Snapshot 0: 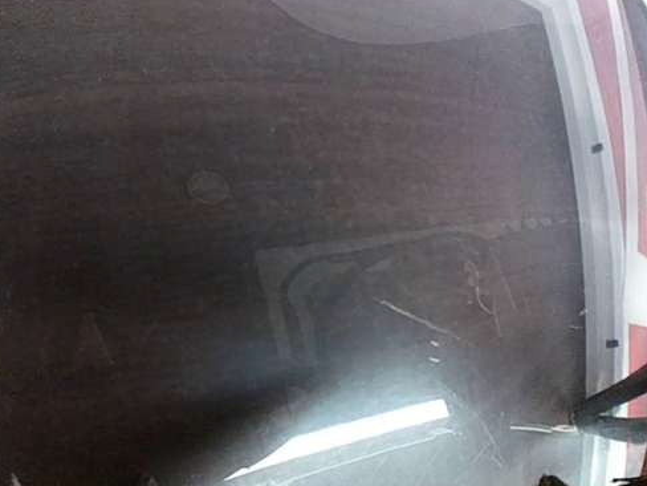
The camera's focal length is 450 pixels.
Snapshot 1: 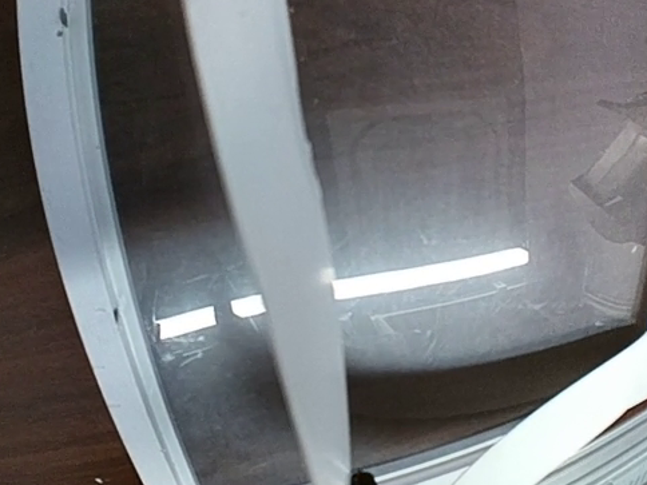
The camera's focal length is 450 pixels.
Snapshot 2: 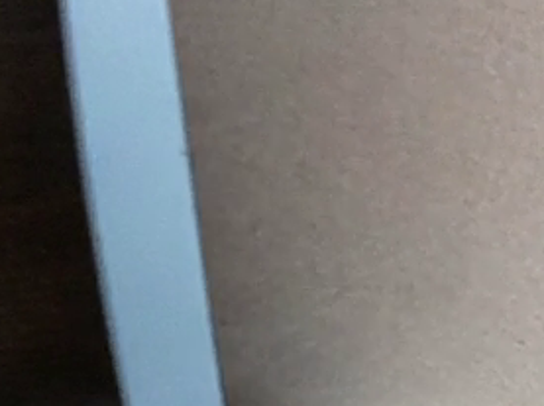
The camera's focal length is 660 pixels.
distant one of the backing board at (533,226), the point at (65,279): The backing board at (533,226).
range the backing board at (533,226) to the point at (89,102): 9.5 cm.
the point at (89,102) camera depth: 10.5 cm.
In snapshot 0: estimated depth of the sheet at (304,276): 12.0 cm.
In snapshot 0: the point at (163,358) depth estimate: 9.9 cm.
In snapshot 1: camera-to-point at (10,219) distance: 13.6 cm.
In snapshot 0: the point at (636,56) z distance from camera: 30.0 cm.
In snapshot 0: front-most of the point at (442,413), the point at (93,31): The point at (93,31).
